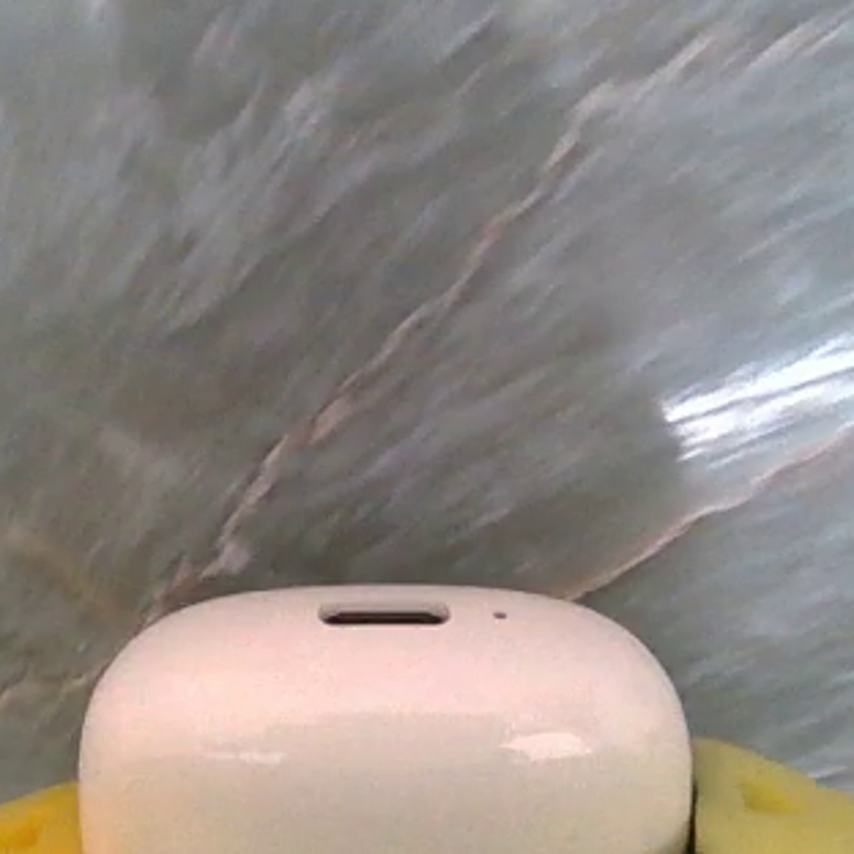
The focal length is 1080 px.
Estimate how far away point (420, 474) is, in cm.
9.5
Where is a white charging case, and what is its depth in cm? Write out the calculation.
Location: (387, 814)
Opposite edges: (83, 829), (688, 829)
Apparent span = 688 − 83 = 605 px
True span ≈ 4.2 cm
Distance from the camera = focal length × true span / apparent span = 1080 × 4.2 / 605 = 7.5 cm
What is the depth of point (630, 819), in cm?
7.2
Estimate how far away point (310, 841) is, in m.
0.070
